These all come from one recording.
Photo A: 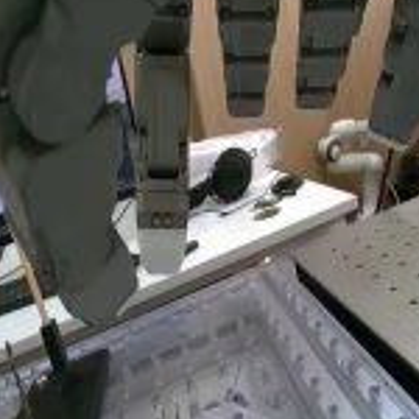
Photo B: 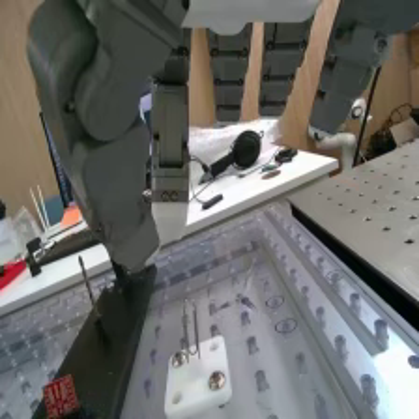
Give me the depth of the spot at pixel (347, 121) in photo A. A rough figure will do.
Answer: 2529 mm
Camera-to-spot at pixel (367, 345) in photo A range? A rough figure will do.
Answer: 261 mm
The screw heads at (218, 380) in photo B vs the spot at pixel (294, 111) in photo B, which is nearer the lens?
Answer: The screw heads at (218, 380) in photo B
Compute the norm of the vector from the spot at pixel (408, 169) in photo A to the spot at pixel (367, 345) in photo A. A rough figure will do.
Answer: 2979 mm
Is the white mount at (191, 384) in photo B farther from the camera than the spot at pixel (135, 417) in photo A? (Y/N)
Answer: N
